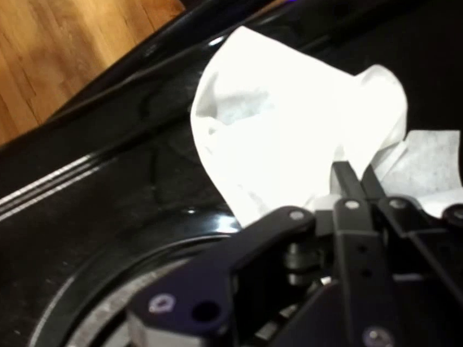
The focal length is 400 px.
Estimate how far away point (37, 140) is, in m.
0.18
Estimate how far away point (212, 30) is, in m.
0.26
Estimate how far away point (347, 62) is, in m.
0.18
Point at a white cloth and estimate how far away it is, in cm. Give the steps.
Location: (288, 116)
Edges: (191, 111), (393, 168)
Span in pixels = sqrt((393 - 191)**2 + (168 - 111)**2) = 210 px
Physical span ~ 9.1 cm
Distance from the camera = focal length * physical span / span in pixels = 400 * 9.1 / 210 = 17.3 cm
